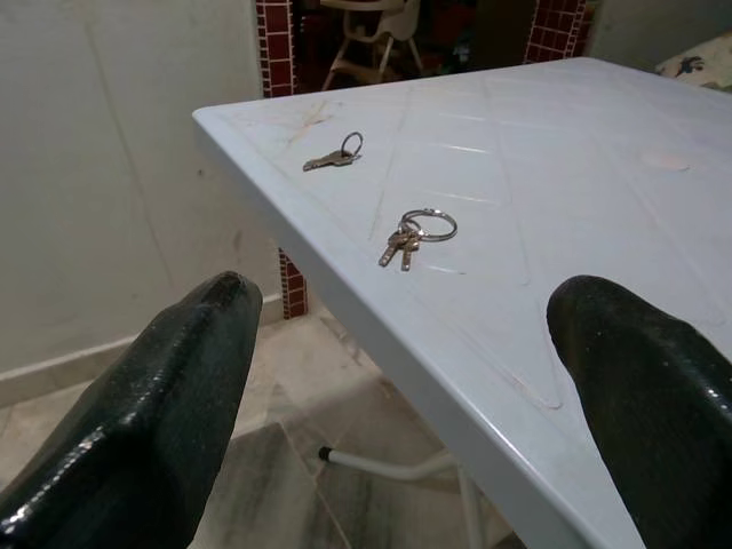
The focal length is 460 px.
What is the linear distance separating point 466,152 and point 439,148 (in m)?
0.027

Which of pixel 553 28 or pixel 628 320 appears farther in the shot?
pixel 553 28

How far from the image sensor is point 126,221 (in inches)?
37.73

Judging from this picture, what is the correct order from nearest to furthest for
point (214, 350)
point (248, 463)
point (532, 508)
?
point (214, 350), point (532, 508), point (248, 463)

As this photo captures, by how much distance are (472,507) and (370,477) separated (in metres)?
0.344

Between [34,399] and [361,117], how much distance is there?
1.001 m

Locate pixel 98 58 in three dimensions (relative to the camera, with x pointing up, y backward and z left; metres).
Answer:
(0.374, -0.834, 0.487)

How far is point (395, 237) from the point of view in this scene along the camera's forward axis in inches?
12.63

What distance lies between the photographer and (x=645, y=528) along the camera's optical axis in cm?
7.2

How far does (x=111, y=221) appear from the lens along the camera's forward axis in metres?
0.945

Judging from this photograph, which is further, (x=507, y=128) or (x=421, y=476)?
(x=421, y=476)

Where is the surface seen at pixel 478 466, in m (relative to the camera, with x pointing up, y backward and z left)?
(-0.091, -0.208, -0.051)

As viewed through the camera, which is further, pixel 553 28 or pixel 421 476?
pixel 553 28

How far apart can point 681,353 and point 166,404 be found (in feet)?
0.241

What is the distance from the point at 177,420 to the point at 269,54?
0.964 meters

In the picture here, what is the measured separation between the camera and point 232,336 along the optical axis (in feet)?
0.274

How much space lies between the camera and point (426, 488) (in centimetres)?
89.3

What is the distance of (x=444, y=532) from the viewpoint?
834mm

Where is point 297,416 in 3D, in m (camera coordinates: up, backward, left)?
(-0.332, -1.012, 0.152)

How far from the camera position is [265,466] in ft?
3.036

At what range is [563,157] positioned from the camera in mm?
459

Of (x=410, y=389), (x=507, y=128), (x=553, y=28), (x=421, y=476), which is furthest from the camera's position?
(x=553, y=28)

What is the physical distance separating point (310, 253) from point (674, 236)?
26.8 centimetres
